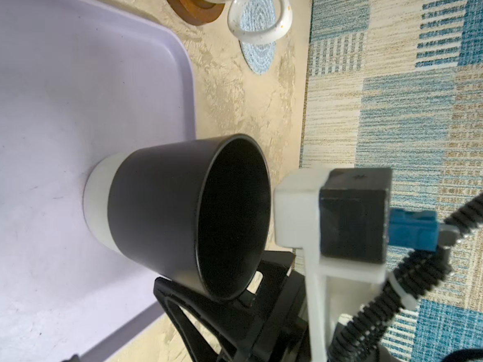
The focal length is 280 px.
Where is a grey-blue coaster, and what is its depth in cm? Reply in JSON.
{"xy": [259, 16], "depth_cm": 35.4}
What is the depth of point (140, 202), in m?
0.154
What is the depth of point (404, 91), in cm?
52.2
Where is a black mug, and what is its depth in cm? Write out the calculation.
Pixel: (176, 201)
Edges: (169, 144), (188, 287)
Span in pixels = √((188 - 169)² + (287 - 144)²) = 144 px
Real span ≈ 7.8 cm
Depth = focal length · real span / span in pixels = 280 · 7.8 / 144 = 15.2 cm
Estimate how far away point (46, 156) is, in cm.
16.4
